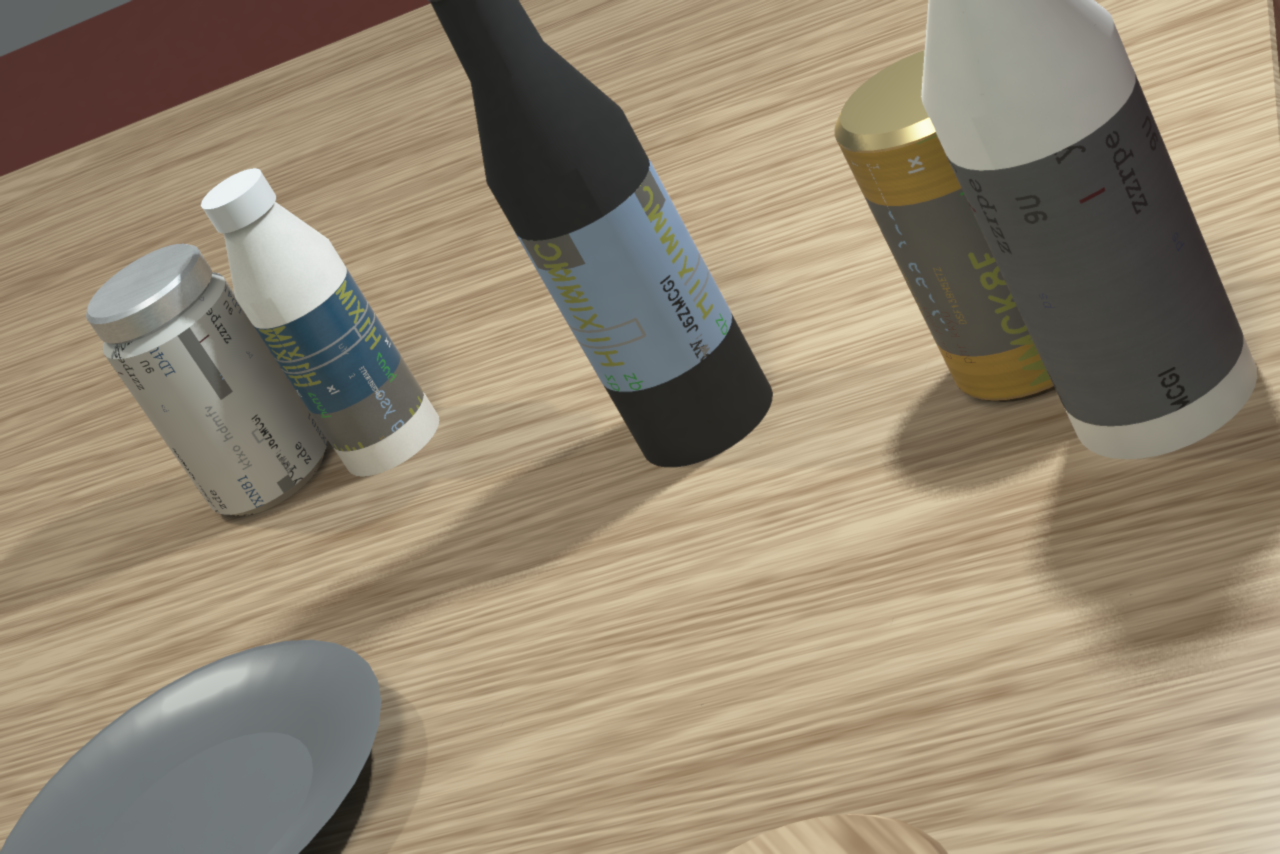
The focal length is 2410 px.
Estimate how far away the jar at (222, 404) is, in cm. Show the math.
True size ~ 12.9 cm
Opposite edges: (129, 264), (285, 499)
Size in pixels = sqrt((285 - 129)**2 + (499 - 264)**2) = 282 px
Depth = focal length * true size / size in pixels = 2410 * 12.9 / 282 = 110.2 cm
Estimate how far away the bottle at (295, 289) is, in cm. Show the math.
True size ~ 15.0 cm
Opposite edges: (226, 180), (404, 461)
Size in pixels = sqrt((404 - 226)**2 + (461 - 180)**2) = 333 px
Depth = focal length * true size / size in pixels = 2410 * 15.0 / 333 = 108.6 cm
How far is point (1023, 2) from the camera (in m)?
0.76
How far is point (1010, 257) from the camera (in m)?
0.81
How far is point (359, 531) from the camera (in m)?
1.06
